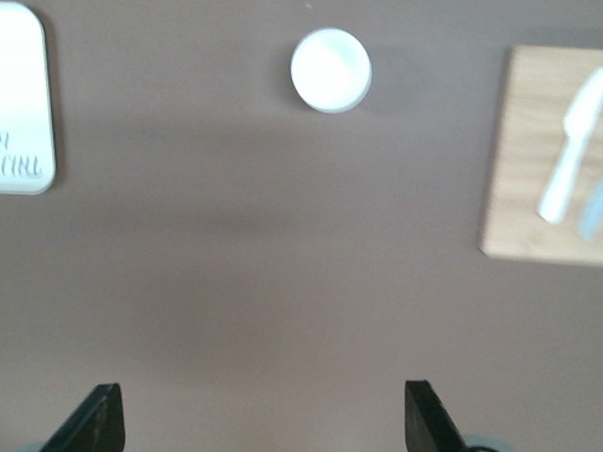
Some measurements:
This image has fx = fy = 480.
<question>Determine the distance from the surface at column 453, row 8 to the surface at column 74, row 379. I need it in centimeters. Round it.</question>
<answer>Around 68 cm.</answer>
<question>what is distance between the surface at column 412, row 426 and the surface at column 456, row 270
I need it in centimeters. Round it.</question>
<answer>Around 48 cm.</answer>
<question>Checking: how far is the surface at column 52, row 347 from my camera right now, in centimeters? Round it.</question>
<answer>Around 66 cm.</answer>
<question>Taking depth into account, what's the distance between the surface at column 36, row 108 and the surface at column 495, row 261, in centimeters? Round it.</question>
<answer>Around 59 cm.</answer>
<question>Ranking the surface at column 412, row 426 and the surface at column 495, row 261 by distance from the camera, which comes out farther?</question>
<answer>The surface at column 495, row 261.</answer>
<question>Need depth of the surface at column 456, row 270 from the camera. I need it in centimeters. Round it.</question>
<answer>Around 60 cm.</answer>
<question>How far away from the viewer does the surface at column 74, row 379 sit, in centimeters? Round it.</question>
<answer>Around 67 cm.</answer>
